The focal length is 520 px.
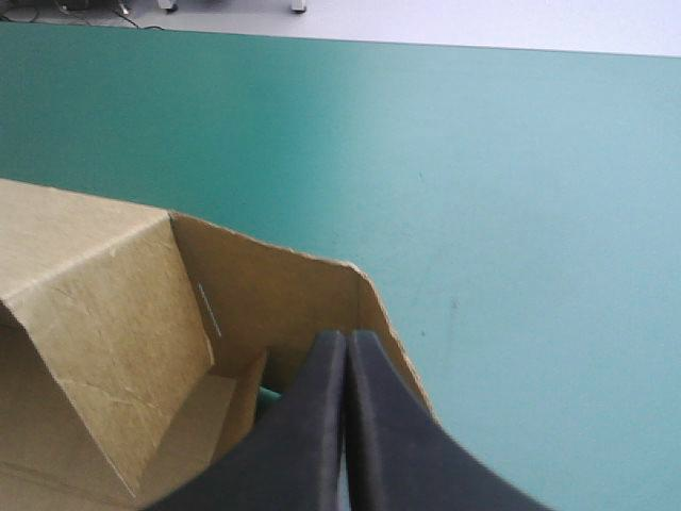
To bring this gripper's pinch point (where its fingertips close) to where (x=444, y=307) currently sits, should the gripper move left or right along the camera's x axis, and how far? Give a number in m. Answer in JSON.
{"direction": "right", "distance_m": 0.084}

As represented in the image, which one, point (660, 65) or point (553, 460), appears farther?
point (660, 65)

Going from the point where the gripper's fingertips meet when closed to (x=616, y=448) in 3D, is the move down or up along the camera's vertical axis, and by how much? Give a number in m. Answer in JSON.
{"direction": "down", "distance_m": 0.115}

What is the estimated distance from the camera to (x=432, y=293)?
436 millimetres

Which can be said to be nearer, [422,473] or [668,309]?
[422,473]

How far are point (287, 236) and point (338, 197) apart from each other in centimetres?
6.4

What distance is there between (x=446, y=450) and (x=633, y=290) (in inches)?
16.52

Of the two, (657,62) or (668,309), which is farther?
(657,62)

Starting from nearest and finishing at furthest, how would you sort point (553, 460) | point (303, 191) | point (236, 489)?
point (236, 489), point (553, 460), point (303, 191)

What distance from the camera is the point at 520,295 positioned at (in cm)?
43.1

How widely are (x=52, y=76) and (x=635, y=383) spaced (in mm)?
683

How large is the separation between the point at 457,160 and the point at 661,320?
0.22 m

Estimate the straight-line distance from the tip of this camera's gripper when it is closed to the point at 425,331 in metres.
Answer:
0.30

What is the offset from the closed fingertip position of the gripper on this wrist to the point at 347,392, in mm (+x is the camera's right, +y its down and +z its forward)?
(0, -1, -21)

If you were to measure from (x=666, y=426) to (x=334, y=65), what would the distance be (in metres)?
0.48

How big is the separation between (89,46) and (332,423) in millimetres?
719

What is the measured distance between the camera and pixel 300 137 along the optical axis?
553mm

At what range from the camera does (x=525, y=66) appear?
0.60 meters

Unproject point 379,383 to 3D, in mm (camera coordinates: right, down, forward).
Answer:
(7, 27, 93)

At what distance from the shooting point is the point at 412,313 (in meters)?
0.43

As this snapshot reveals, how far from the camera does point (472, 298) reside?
1.413 feet

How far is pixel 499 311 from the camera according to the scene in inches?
16.66

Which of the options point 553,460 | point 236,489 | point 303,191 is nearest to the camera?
point 236,489

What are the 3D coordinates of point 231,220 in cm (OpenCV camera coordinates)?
(-10.1, -0.9, 49.2)

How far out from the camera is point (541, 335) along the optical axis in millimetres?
409

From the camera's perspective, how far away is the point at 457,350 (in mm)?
405

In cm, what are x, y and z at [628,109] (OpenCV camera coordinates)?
(30.1, -12.7, 55.3)
